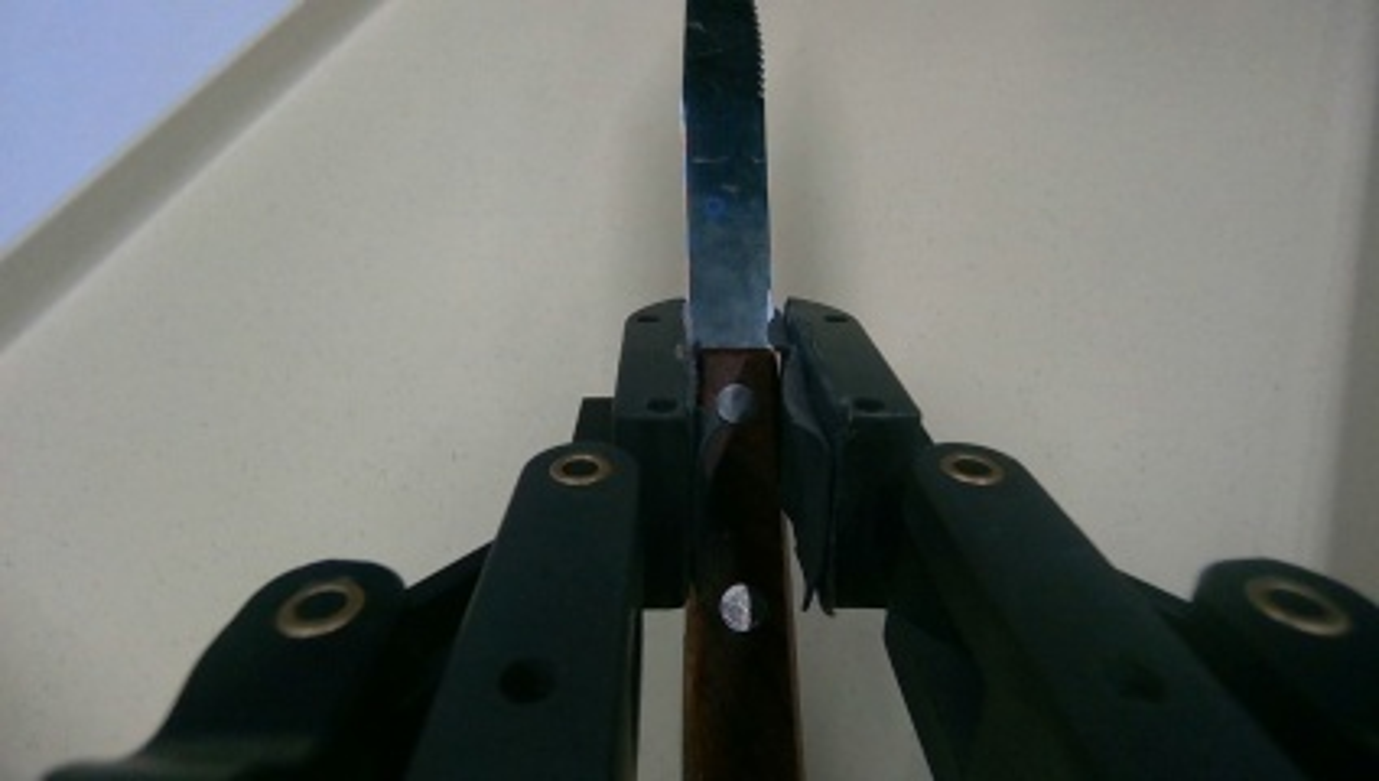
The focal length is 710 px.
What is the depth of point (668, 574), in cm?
8.4
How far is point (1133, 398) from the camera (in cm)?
12.9
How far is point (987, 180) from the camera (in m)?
0.156
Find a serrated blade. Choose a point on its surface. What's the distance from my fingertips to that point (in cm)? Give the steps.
Where the fingertips would meet: pixel (753, 430), depth ≈ 11.2 cm
Serrated blade: pixel (726, 105), depth ≈ 10.9 cm
Ahead = object depth - fingertip depth = 10.9 - 11.2 = -0.3 cm
Right of the fingertips ≈ -0.4 cm
Down from the fingertips ≈ -5.1 cm
Straight-line distance = √(ahead² + right² + down²) = √((-0.3)² + (-0.4)² + (-5.1)²) = 5.1 cm
